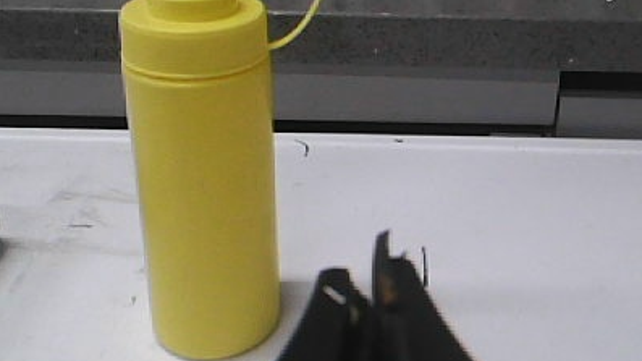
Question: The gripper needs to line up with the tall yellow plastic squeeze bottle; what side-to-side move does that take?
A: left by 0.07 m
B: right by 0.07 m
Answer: A

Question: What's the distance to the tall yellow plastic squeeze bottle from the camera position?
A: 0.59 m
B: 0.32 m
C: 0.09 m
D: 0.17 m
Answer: B

